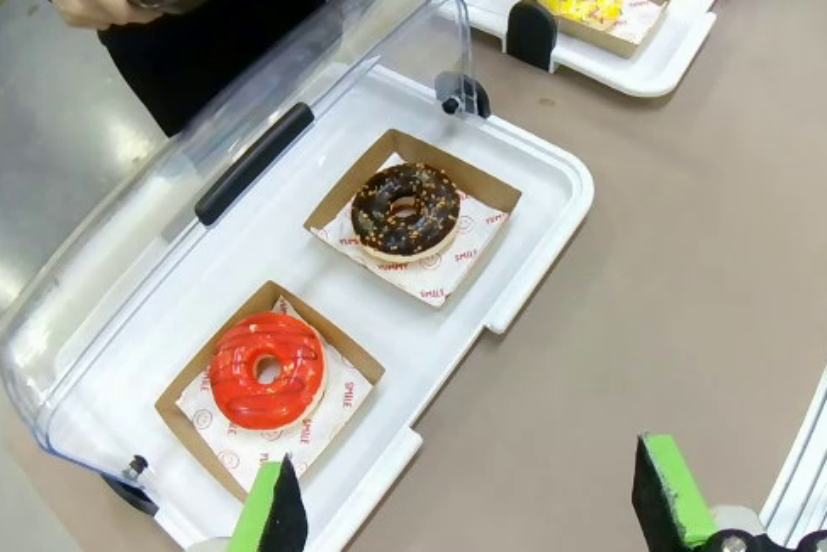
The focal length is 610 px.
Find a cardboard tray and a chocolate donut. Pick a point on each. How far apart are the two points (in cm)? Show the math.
Cardboard tray: pixel (270, 291), depth ≈ 48.7 cm
Chocolate donut: pixel (398, 235), depth ≈ 50.5 cm
Offset across the image ≈ 11.3 cm
Depth offset = 50.5 − 48.7 = 1.8 cm
Distance = √(offset across the image² + depth offset²) = √(11.3² + 1.8²) = 11.4 cm
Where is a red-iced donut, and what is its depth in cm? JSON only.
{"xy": [255, 405], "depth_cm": 43.8}
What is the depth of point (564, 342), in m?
0.490
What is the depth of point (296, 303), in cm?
48.5
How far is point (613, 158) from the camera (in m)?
0.571
